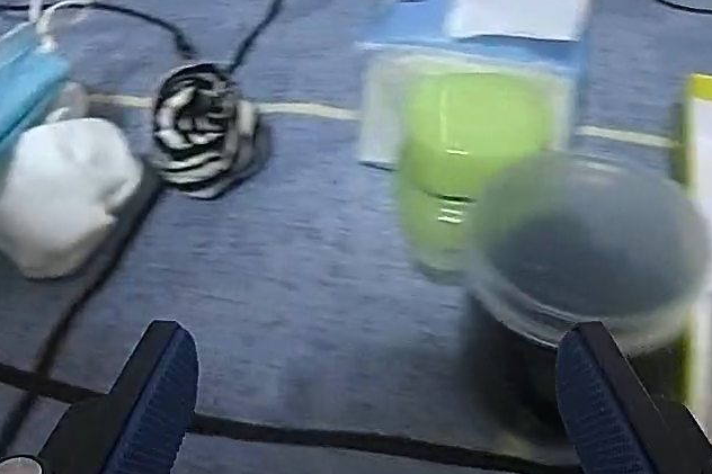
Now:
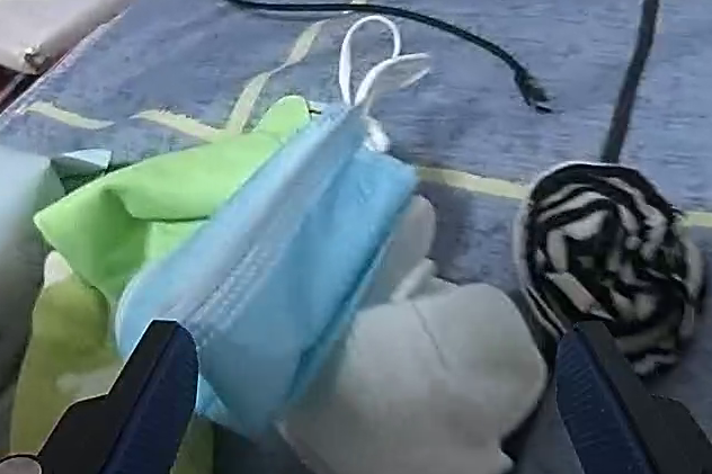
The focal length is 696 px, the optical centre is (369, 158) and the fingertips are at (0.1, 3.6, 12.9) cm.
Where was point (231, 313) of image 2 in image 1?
out of view
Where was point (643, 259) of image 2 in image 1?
[210, 110]
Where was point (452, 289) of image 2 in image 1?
[81, 119]
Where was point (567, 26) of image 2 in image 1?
[220, 7]
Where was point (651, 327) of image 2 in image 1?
[213, 148]
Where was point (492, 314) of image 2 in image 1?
[105, 132]
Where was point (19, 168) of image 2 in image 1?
out of view
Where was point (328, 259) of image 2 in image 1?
[7, 98]
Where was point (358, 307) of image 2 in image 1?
[25, 128]
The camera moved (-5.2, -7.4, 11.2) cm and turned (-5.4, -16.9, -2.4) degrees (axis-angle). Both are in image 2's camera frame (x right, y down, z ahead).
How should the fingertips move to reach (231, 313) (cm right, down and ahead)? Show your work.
In image 1: out of view, so can't triangulate
Depth ≈ 12.9 cm
Right of the camera = (x − centre x) × depth ÷ focal length = (231 − 369) × 12.9 ÷ 696 = -2.6 cm
Down from the camera = (y − centre y) × depth ÷ focal length = (313 − 158) × 12.9 ÷ 696 = 2.9 cm
From the fingertips = (right, down, depth) − fingertips = (-2.6, 2.9, 12.9) − (0.1, 3.6, 12.9) = (-2.7, -0.7, 0.0) cm
Is that point where the fingertips would close? maybe
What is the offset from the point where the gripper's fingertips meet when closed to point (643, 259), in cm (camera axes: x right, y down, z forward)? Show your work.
In image 1: (210, 110)
Lens distortion: too large to triangulate
Depth ≈ 17.2 cm
Right of the camera ≈ 7.2 cm
Down from the camera ≈ 2.7 cm
From the fingertips = (right, down, depth) − fingertips = (7.2, 2.7, 17.2) − (0.1, 3.6, 12.9) = (7.1, -0.9, 4.3) cm
Is that point where the fingertips would close? no
